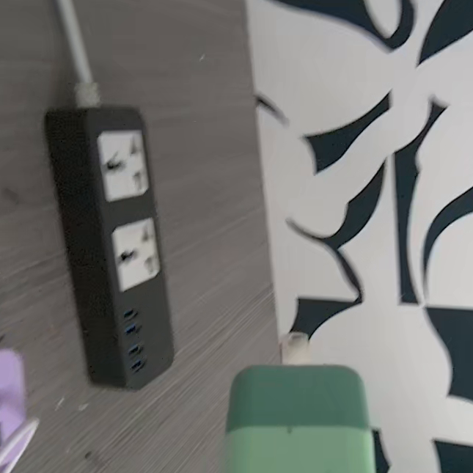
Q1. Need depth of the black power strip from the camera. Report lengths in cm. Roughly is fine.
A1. ~27 cm

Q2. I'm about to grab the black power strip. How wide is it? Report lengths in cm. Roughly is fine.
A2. ~5 cm

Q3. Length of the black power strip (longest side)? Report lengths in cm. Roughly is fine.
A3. ~16 cm

